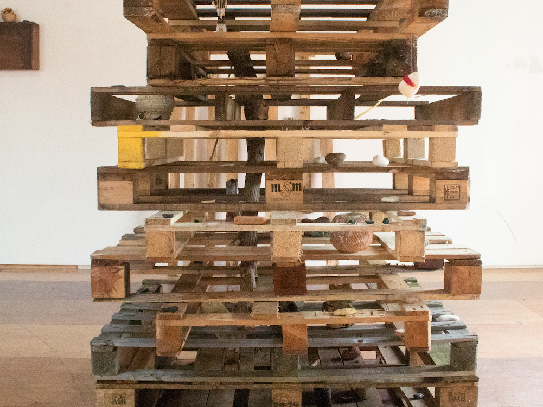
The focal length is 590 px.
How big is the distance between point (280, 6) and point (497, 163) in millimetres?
4535

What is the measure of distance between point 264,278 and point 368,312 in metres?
0.87

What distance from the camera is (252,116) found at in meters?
3.35

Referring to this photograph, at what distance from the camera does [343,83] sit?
262 centimetres

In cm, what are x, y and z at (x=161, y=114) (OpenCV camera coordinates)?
(-56, -45, 300)

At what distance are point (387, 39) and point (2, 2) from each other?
5.06m

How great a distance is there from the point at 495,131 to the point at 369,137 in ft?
13.9

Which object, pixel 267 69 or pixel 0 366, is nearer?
pixel 267 69

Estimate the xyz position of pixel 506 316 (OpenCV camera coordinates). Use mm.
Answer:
(1875, 905, 4615)

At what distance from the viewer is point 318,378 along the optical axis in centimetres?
260

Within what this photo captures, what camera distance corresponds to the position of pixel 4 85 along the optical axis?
6257 mm

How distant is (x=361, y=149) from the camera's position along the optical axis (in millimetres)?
6169

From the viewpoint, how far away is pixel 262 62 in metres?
3.68

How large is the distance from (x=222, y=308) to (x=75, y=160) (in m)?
3.50

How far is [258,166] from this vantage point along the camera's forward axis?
9.10 ft

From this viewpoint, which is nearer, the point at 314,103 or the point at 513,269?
the point at 314,103

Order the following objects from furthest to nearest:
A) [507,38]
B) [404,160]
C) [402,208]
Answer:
[507,38], [404,160], [402,208]

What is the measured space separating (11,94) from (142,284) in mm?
3552

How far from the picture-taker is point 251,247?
113 inches

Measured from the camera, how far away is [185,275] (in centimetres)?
337

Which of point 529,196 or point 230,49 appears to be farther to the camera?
point 529,196

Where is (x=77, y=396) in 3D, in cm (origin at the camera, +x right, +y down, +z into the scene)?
(-106, 106, 326)

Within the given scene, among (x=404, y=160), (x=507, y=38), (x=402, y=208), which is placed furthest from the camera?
(x=507, y=38)
